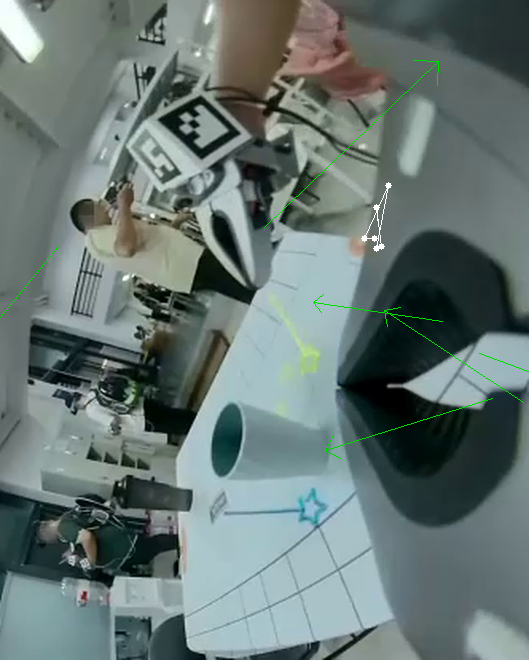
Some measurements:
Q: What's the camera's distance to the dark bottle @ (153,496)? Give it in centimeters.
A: 46.2 cm.
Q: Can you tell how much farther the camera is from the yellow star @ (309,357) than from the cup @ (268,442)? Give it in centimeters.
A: 14.6 cm.
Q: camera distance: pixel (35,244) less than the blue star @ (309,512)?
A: Nope.
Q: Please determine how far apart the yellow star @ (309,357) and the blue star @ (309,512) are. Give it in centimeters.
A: 20.6 cm.
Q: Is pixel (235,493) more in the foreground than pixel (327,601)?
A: Nope.
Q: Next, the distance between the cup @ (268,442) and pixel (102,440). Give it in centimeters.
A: 335.0 cm.
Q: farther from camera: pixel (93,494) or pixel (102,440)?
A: Pixel (102,440).
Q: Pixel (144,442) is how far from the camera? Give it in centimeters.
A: 278.0 cm.
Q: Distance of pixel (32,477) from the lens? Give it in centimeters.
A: 173.6 cm.
